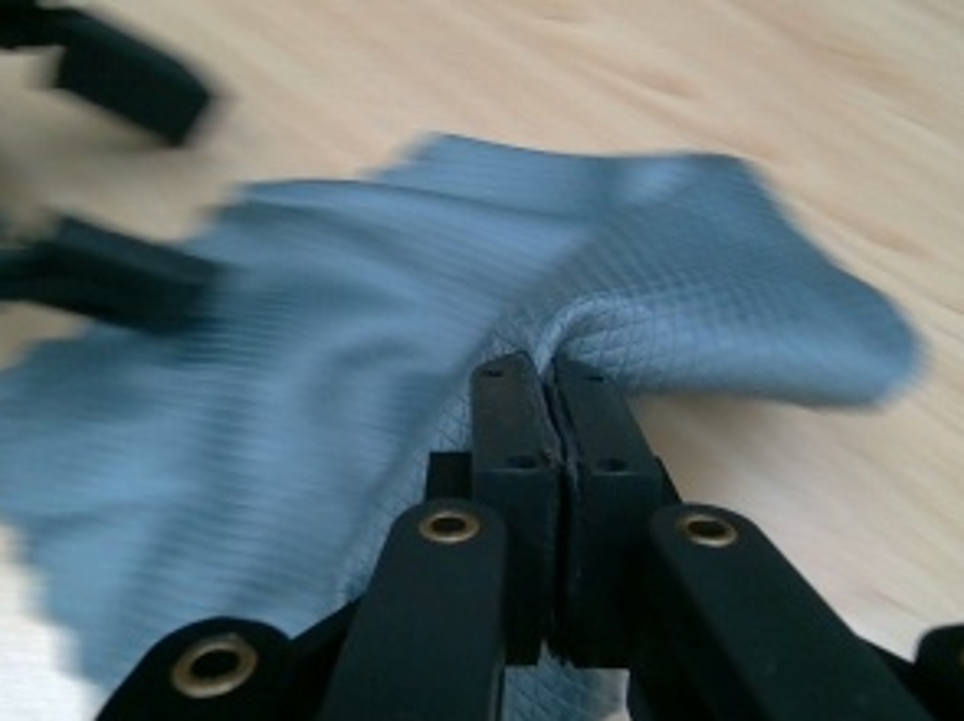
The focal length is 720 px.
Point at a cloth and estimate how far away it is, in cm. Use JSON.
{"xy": [326, 362], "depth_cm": 17.3}
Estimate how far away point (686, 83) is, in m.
0.234
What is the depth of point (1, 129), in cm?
20.3
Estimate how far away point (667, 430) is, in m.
0.173
